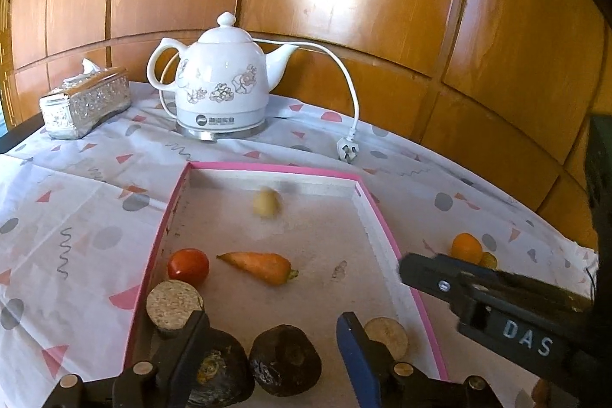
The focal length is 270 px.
narrower than 1 cm, the small yellow fruit @ [265, 203]?
no
Which of these two is further from the camera: the white electric kettle, the pink-rimmed tray?
the white electric kettle
What's the range from the camera to the silver tissue box?
33.0 cm
Compare the depth of the small yellow fruit @ [265, 203] and the tomato. Which is farther?
the small yellow fruit
Can you tell me which is farther away, the carrot or the orange fruit @ [466, 247]?
the orange fruit
